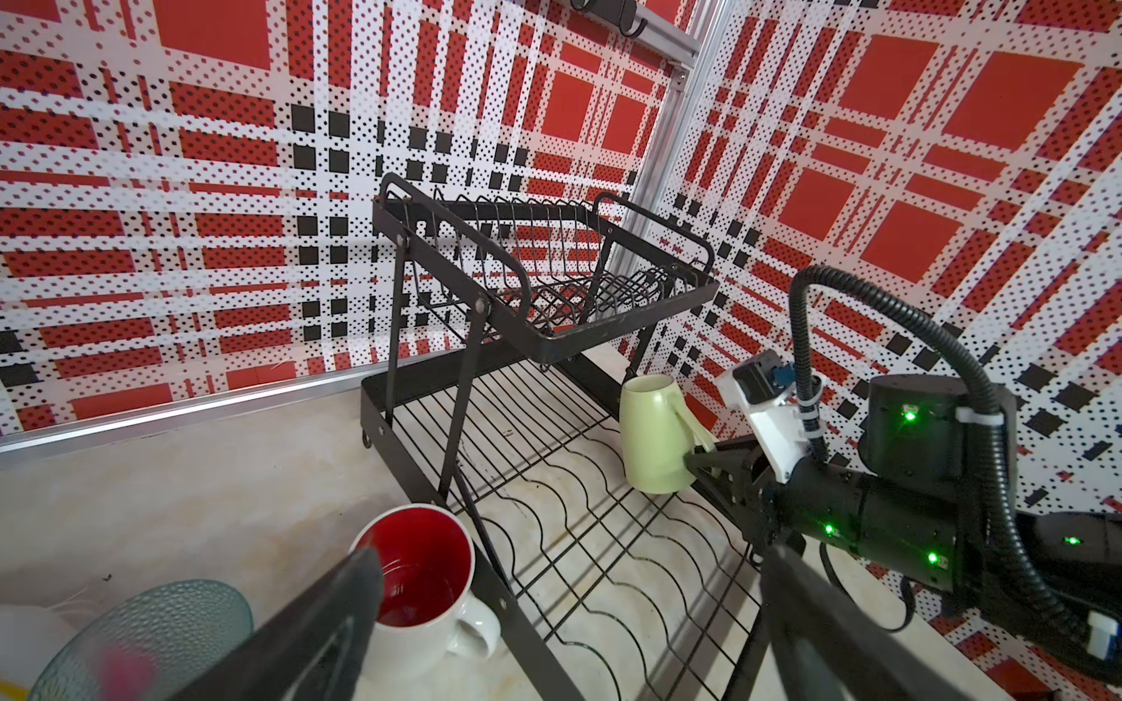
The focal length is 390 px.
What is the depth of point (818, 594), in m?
0.075
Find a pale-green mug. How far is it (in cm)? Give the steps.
Position in the image: (660, 427)
Endpoints: (621, 438), (706, 428)
Apparent span = sqrt((706 - 621)^2 + (438 - 428)^2) = 86 px
Real span: about 8.9 cm
Distance from the camera = focal length * real span / apparent span = 390 * 8.9 / 86 = 40.4 cm
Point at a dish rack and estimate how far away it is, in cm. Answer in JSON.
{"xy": [613, 580], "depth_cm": 38.4}
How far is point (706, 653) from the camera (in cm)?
35.4
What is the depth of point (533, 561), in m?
0.377
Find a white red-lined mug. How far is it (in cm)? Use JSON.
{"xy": [415, 553], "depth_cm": 31.8}
